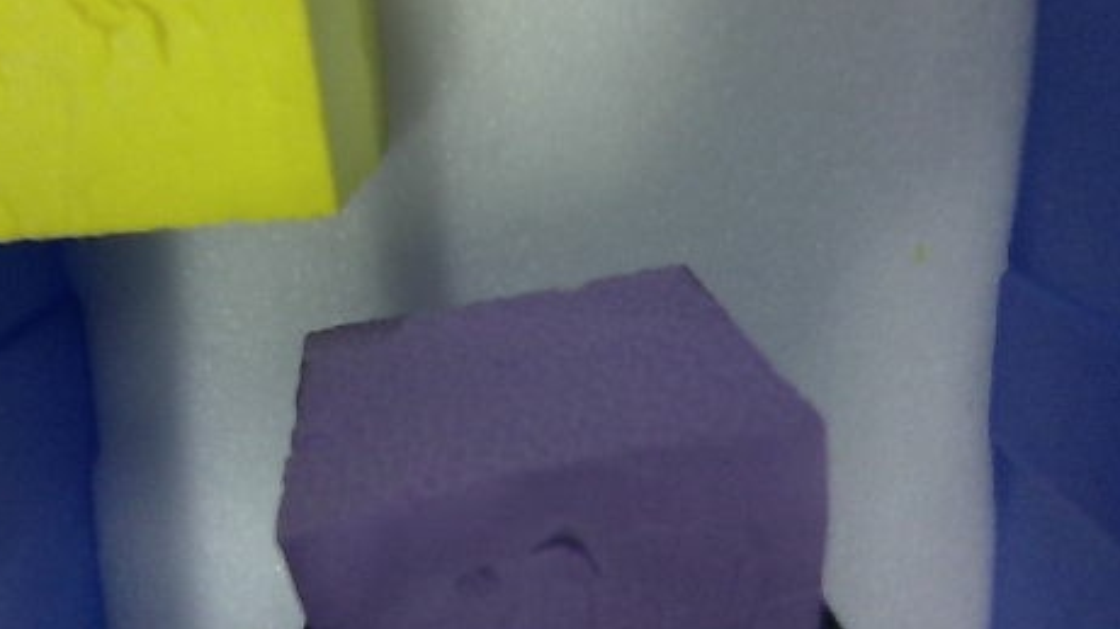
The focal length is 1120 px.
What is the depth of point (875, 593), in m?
0.235
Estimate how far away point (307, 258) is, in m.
0.225
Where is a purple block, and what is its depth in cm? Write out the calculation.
Location: (555, 518)
Endpoints: (280, 539), (822, 539)
Apparent size = 822 - 280 = 542 px
True size: about 5.8 cm
Depth = focal length * true size / apparent size = 1120 * 5.8 / 542 = 12.0 cm
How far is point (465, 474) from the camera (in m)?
0.123
